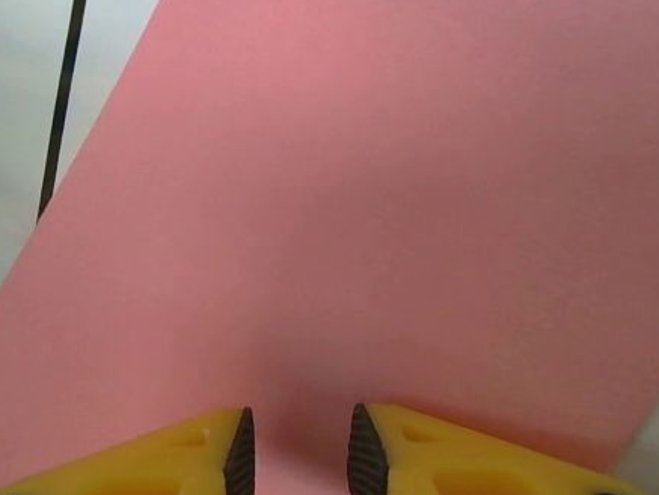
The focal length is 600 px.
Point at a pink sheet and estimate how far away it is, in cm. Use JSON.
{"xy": [426, 163], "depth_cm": 8.6}
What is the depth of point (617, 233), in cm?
7.5
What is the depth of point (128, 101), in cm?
11.6
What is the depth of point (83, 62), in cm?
12.1
